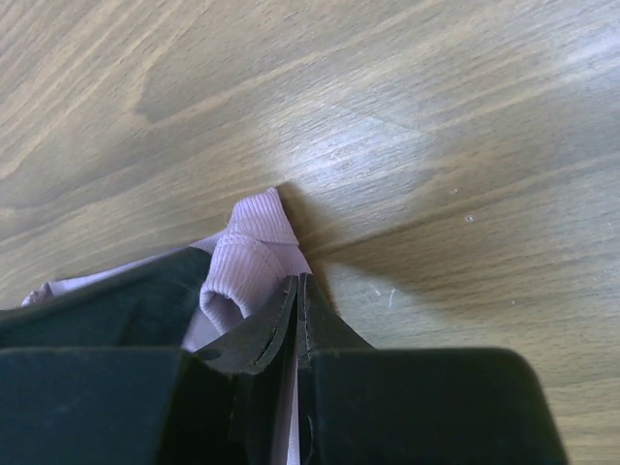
> Say which is more distant from the camera: the spot at pixel (46, 34) or the spot at pixel (301, 145).
Comparing how far the spot at pixel (46, 34) and the spot at pixel (301, 145) are from the camera, the farther is the spot at pixel (46, 34).
> I'd like the distance from the camera to the spot at pixel (575, 433).
The camera is separated from the spot at pixel (575, 433) by 5.5 inches.
> How much greater is the camera distance to the spot at pixel (65, 66) than to the spot at pixel (480, 15)?
Compared with the spot at pixel (480, 15), the spot at pixel (65, 66) is farther from the lens by 3.1 inches.
> Next, the distance between the spot at pixel (480, 15) and the spot at pixel (301, 145).
A straight line from the spot at pixel (480, 15) to the spot at pixel (301, 145) would be 2.9 inches long.
> Depth estimate for the spot at pixel (418, 352), please.
The distance between the camera and the spot at pixel (418, 352) comes out to 1.3 inches.
> what is distance of the spot at pixel (240, 157) to the camera
The image puts the spot at pixel (240, 157) at a depth of 6.5 inches.
